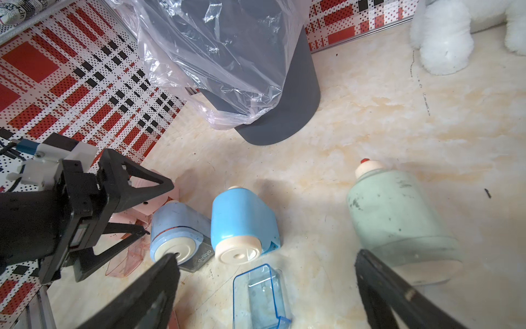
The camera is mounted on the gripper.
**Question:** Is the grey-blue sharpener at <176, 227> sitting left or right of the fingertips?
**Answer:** I'm going with left.

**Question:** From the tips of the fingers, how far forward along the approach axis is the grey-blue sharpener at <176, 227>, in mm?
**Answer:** Roughly 114 millimetres.

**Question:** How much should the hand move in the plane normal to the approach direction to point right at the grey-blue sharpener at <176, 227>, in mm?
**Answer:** It's 116 millimetres to the left and 90 millimetres down in the gripper's frame.

